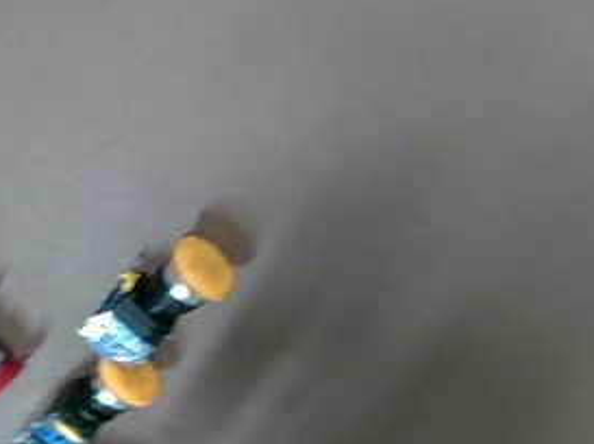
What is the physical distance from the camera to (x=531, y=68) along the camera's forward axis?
0.402m

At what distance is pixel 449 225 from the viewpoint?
17.37 inches

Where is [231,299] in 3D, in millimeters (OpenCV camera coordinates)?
(-34, 43, 476)

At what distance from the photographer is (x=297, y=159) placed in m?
0.438

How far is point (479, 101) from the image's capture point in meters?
0.412

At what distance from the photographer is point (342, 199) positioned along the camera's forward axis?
0.443 meters

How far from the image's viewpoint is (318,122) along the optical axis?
1.406 ft

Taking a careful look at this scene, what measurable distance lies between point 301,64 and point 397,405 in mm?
207

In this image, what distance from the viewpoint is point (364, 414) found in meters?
0.496

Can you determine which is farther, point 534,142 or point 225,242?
point 225,242

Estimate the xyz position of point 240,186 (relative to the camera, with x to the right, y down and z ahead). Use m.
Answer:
(-0.028, -0.019, 0.448)

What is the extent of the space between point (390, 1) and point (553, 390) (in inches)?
9.48

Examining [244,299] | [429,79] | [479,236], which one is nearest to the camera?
[429,79]

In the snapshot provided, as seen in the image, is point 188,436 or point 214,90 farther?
point 188,436

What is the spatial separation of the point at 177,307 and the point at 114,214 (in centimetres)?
6.2

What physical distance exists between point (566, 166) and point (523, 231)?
0.139 feet

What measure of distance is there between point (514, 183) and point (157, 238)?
7.53 inches

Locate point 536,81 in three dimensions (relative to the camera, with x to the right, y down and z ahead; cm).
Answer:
(11.8, -7.0, 40.5)

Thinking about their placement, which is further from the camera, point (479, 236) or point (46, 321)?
point (46, 321)

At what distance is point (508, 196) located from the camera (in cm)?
43.1

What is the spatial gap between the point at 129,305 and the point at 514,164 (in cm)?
21.0

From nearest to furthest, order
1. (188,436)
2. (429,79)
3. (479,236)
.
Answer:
(429,79) → (479,236) → (188,436)

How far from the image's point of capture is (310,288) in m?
0.467
